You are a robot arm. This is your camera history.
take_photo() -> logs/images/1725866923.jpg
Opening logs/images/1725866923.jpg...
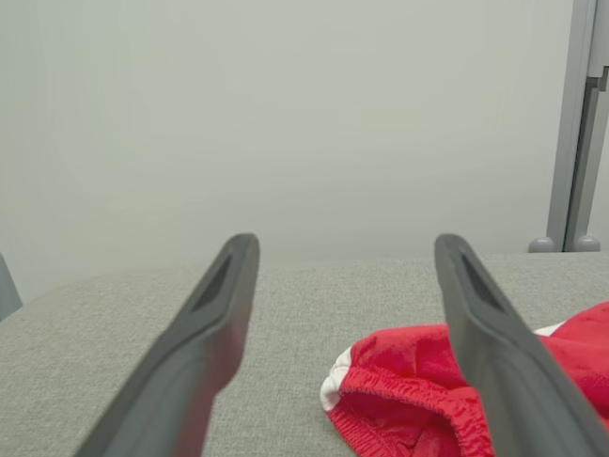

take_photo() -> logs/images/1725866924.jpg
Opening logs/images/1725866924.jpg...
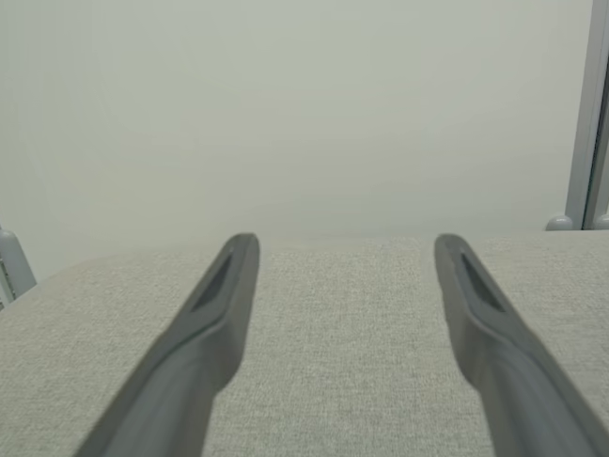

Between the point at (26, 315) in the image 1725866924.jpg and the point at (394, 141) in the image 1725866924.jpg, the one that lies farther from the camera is the point at (394, 141) in the image 1725866924.jpg.
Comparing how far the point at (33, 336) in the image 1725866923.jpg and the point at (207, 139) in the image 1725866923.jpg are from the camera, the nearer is the point at (33, 336) in the image 1725866923.jpg.
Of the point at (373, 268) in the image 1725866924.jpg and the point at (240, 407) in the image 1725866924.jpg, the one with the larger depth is the point at (373, 268) in the image 1725866924.jpg.
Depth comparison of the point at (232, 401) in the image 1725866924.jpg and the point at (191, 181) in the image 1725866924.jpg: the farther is the point at (191, 181) in the image 1725866924.jpg.
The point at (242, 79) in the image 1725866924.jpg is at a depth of 66.7 cm.
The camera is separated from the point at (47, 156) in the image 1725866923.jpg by 77.8 cm.
